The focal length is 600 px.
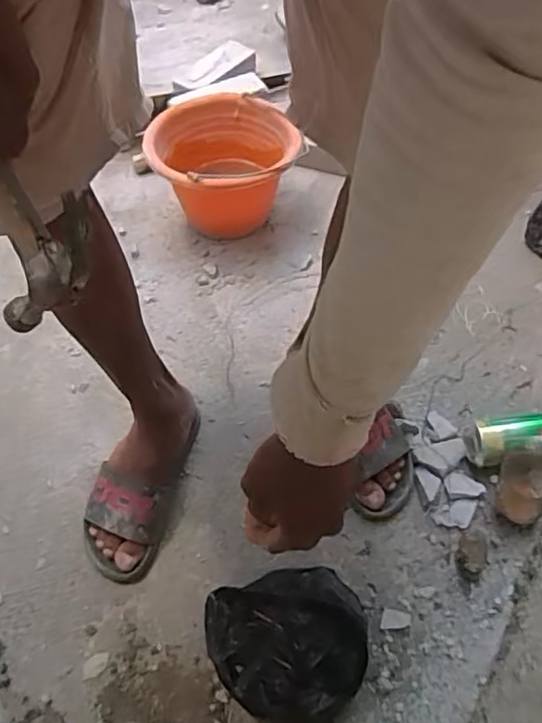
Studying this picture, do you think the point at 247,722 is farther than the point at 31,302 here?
Yes

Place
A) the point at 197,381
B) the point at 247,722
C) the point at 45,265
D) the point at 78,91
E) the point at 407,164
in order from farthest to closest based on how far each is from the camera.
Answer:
the point at 197,381, the point at 247,722, the point at 78,91, the point at 45,265, the point at 407,164

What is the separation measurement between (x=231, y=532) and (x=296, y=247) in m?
0.541

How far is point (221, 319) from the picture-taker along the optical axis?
1.023m

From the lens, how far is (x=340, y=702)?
0.647 m

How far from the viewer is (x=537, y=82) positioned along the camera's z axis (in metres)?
0.238

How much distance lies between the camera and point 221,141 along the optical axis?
44.47 inches

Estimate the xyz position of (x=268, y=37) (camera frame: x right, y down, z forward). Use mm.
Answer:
(-8, -817, 1562)

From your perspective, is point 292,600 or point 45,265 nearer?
point 45,265

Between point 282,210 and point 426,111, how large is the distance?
2.998 feet

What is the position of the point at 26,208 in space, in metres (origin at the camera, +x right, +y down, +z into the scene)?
(-0.174, -0.109, 0.427)

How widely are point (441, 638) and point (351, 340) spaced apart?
530 millimetres

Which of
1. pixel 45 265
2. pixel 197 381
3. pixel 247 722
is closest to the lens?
pixel 45 265

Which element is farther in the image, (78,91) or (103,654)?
(103,654)

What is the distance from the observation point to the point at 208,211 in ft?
3.683

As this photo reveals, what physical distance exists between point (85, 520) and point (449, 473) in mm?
501

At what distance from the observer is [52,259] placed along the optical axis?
419mm

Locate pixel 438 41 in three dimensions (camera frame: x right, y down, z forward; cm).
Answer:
(6.9, -13.3, 25.9)

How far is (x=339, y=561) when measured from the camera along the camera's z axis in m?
0.783

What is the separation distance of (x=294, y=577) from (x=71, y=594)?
296 millimetres

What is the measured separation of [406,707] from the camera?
2.238 ft

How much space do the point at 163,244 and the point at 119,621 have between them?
2.197ft

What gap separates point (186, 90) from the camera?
130.5cm
